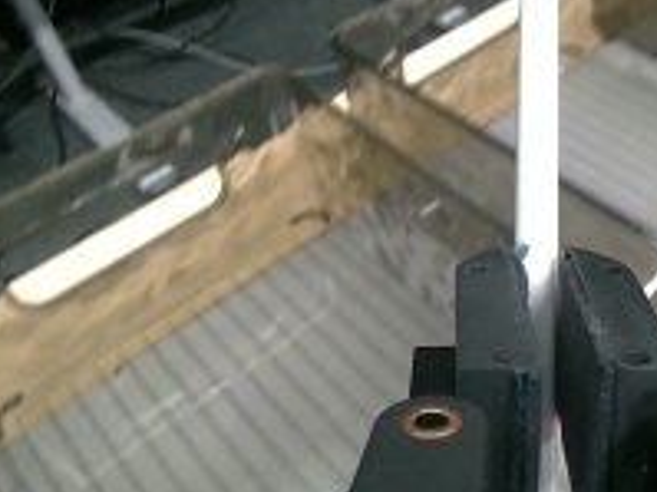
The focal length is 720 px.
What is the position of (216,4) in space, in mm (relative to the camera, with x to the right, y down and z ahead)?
(-261, -588, 1847)

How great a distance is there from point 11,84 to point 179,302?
1.54 meters

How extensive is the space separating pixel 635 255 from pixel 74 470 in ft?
0.67

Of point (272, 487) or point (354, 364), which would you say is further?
point (354, 364)

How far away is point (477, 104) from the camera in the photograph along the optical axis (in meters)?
0.35

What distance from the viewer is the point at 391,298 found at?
11.44 inches

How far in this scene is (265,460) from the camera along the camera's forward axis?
0.26 metres

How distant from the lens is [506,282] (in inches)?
3.71

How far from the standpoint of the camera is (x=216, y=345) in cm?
29.3

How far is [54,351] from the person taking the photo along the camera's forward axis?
29.5cm

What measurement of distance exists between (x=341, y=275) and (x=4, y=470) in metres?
0.14

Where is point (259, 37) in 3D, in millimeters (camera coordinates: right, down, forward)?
(-148, -477, 1716)

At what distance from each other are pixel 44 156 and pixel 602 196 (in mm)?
1445

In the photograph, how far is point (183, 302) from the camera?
309mm

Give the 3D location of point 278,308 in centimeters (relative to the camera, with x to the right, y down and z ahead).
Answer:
(-1.8, 2.6, 30.0)

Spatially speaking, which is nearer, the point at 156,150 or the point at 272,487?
the point at 272,487

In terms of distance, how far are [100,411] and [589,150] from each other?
237 mm

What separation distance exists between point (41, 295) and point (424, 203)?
142mm

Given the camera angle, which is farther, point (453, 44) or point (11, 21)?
point (11, 21)

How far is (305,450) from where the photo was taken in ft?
0.83

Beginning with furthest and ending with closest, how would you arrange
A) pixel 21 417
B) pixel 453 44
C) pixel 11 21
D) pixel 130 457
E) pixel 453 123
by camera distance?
pixel 11 21 → pixel 453 44 → pixel 21 417 → pixel 130 457 → pixel 453 123

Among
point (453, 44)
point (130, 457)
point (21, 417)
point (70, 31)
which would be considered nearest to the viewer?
point (130, 457)

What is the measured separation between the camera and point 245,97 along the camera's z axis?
27.9 cm
